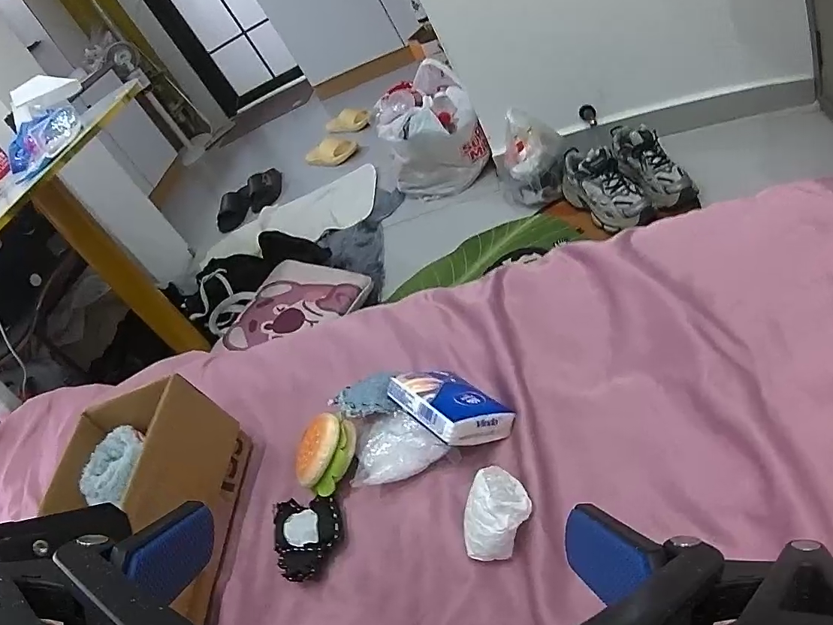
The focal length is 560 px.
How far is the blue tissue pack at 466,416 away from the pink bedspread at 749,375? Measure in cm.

Roughly 17.3 cm.

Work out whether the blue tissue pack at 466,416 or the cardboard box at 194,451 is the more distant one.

My answer is the cardboard box.

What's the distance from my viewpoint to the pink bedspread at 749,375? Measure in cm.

I'd estimate 27.8 cm.

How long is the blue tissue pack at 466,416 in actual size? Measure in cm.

Roughly 8.0 cm at its longest.

